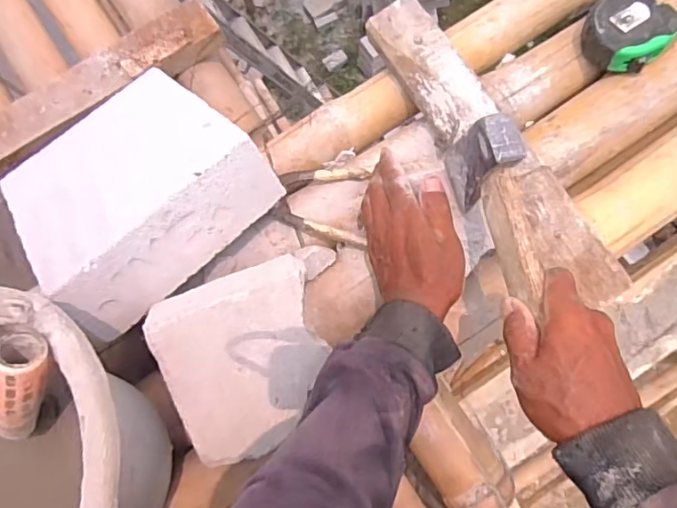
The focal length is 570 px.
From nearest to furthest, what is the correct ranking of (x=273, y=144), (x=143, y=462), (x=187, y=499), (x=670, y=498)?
(x=670, y=498) → (x=143, y=462) → (x=187, y=499) → (x=273, y=144)

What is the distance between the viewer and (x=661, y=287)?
1.191 m

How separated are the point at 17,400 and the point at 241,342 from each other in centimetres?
14.7

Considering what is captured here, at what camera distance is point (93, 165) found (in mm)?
511

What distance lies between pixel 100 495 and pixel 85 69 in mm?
466

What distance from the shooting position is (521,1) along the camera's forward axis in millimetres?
571

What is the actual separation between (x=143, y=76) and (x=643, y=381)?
7.099 ft

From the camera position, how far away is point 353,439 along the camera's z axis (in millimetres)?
378

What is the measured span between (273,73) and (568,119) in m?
2.295

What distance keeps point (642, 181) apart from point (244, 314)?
394 millimetres

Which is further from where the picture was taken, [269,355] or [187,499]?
[187,499]

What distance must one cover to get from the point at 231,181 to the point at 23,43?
0.412 metres

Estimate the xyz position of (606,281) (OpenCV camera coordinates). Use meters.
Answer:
(0.231, 0.024, 0.475)

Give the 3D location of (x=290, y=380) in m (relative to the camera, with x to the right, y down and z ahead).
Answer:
(-0.037, 0.099, 0.453)

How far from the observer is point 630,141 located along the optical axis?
0.552 meters

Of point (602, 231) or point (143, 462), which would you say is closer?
point (143, 462)

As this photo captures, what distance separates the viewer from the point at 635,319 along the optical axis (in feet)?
3.893

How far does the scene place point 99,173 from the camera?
500 millimetres

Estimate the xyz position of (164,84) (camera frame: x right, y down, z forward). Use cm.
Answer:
(-17.6, -17.2, 58.0)

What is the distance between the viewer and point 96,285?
0.451 metres

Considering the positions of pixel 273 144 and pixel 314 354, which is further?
pixel 273 144

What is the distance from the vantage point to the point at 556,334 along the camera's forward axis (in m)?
0.350

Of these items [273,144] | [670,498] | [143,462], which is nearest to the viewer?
[670,498]
